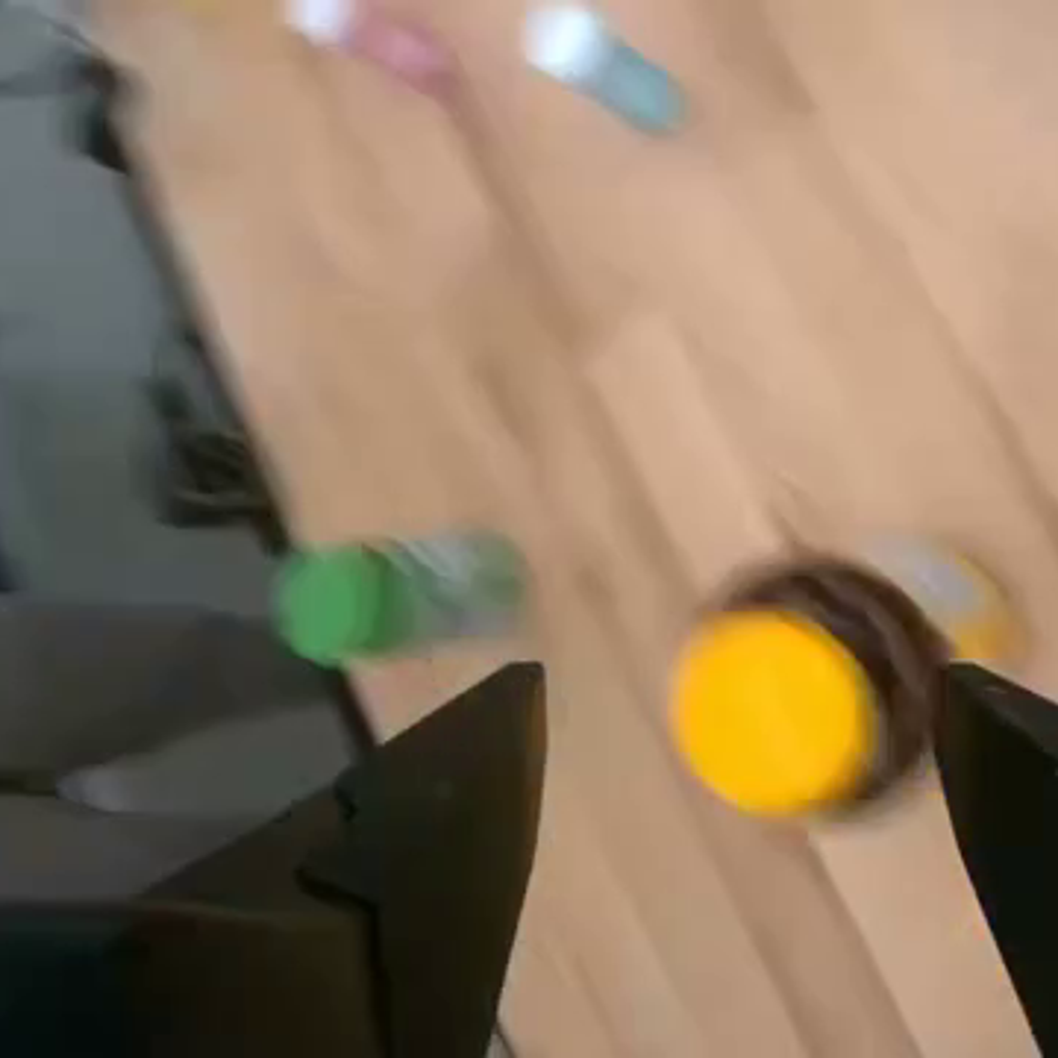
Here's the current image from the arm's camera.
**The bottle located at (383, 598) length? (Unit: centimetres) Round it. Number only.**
11

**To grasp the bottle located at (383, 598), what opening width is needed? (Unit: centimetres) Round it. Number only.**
4

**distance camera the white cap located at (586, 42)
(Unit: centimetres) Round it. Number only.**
33

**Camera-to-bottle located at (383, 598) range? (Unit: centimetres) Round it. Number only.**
36

